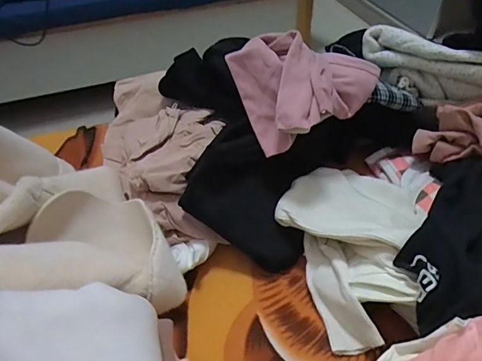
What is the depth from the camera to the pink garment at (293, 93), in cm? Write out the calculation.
Edge pixels: (254, 131), (380, 68)
Actual size parallel to the image plane ≈ 20.6 cm
Size in pixels = √((380 − 254)² + (131 − 68)²) = 141 px
Focal length ≈ 400 px
Depth = focal length × actual size ÷ size in pixels = 400 × 20.6 ÷ 141 = 58.4 cm
